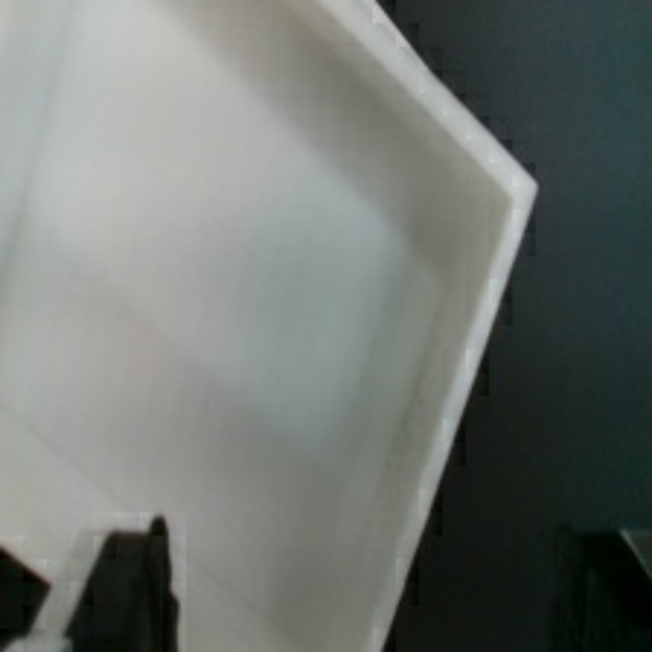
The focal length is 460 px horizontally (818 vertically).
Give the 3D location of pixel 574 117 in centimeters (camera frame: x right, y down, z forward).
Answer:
(10.0, -4.7, 18.9)

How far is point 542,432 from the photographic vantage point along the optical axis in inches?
7.93

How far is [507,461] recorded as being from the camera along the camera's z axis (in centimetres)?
20.2

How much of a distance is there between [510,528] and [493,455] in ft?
0.070

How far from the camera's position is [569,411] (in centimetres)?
20.1

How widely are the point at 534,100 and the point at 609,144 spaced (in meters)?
0.034

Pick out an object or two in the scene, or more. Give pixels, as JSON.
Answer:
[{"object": "casing", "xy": [248, 292]}]

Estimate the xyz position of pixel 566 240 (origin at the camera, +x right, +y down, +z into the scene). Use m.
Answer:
(0.099, -0.019, 0.194)

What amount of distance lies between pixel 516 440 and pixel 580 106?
83mm

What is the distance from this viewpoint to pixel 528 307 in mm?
195

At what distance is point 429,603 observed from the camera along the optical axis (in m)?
0.206

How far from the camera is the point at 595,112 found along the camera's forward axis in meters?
0.189

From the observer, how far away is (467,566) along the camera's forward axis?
20.5cm

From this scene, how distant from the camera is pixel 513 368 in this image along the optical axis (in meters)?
0.197

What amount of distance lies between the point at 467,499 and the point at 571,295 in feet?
0.217
